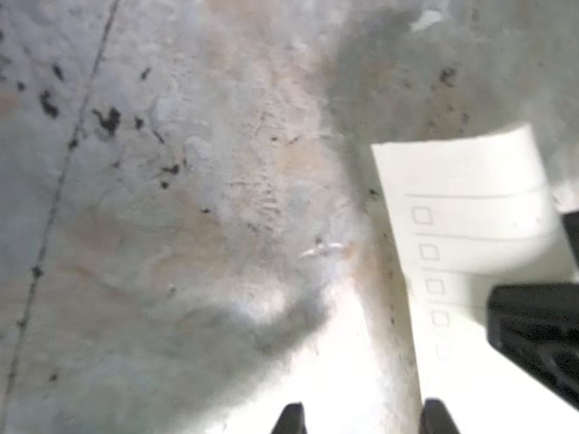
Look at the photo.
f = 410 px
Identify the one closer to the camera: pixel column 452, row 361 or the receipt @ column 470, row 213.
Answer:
the receipt @ column 470, row 213
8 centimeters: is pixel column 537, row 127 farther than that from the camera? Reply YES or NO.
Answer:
YES
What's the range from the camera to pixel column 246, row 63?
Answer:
10.2 centimeters
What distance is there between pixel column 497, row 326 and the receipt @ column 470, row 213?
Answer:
2.7 centimeters
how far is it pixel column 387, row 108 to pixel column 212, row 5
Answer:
5.2 centimeters
